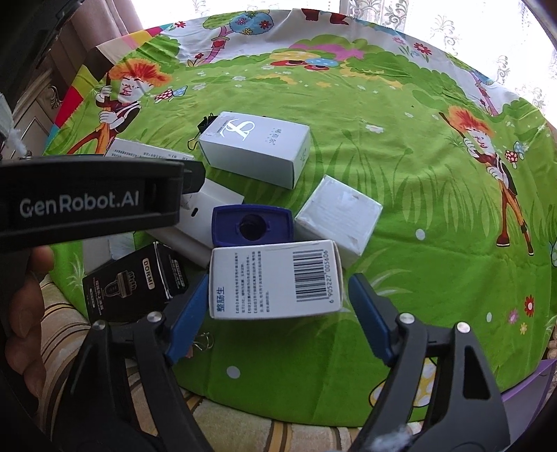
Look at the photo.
Where along the depth axis is the blue cap at (x=252, y=223), counting from the camera?
(1) 3.0 cm (2) 13.0 cm (3) 6.2 cm
2
Where along the depth axis is the barcode box at (x=275, y=282), counting from the camera?
(1) 10.5 cm (2) 15.0 cm
1
Where along the depth axis is the surface at (x=459, y=188), counting from the camera?
(1) 38.2 cm (2) 17.0 cm (3) 11.4 cm (4) 25.5 cm
2
Where along the depth axis is the white cube at (x=338, y=217), counting from the camera?
(1) 35.9 cm (2) 60.9 cm (3) 12.5 cm (4) 21.2 cm
3
Where along the depth axis is the surface at (x=198, y=121), counting from the camera?
(1) 7.0 cm (2) 22.3 cm (3) 12.5 cm (4) 3.9 cm
2
Where along the depth axis is the surface at (x=419, y=332), counting from the camera?
(1) 11.0 cm (2) 3.3 cm (3) 1.8 cm (4) 6.0 cm
4
Check whether the distance from the camera to the surface at (x=226, y=65) exceeds 20 cm.
(1) No (2) Yes
2
Straight-line distance, the white cube at (x=338, y=217) to the surface at (x=226, y=65)?
(1) 69.9 cm (2) 34.4 cm
2
